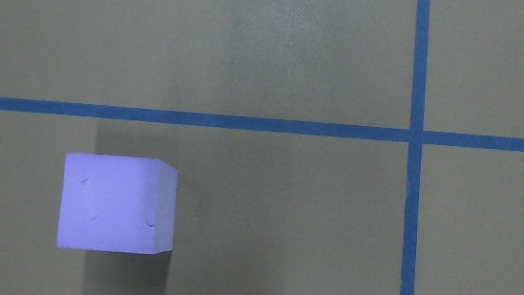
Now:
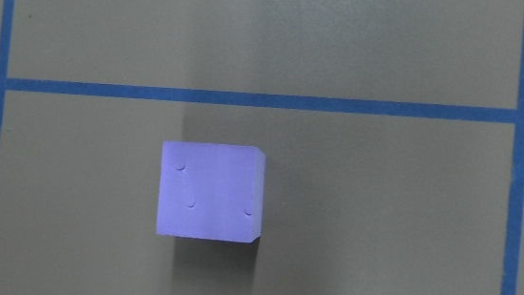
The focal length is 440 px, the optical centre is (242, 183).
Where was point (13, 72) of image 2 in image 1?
out of view
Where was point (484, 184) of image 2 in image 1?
[383, 199]
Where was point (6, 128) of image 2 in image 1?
out of view
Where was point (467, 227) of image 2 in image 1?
[370, 240]
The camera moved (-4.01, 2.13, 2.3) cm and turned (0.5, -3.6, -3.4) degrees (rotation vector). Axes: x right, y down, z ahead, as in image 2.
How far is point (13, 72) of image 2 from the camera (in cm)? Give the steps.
Same point in image 1: out of view, so can't triangulate
Depth ≈ 37.1 cm
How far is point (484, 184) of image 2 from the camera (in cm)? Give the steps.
Same point in image 1: (383, 199)
Lens distortion: small
Without the rotation = (383, 199) rotated by (-0.5, 3.6, 3.4) degrees = (413, 213)
Shift in x = 413 - 484 = -71 px
Pixels from centre = 413 - 242 = 171 px
Depth = (focal length · move right - pixels from centre · move ahead) / shift = (440 · (-4.01) - 171 · 2.3) / (-71) = (-1764.4 - 393.3) / (-71) = -2157.7 / (-71) = 30.4 cm
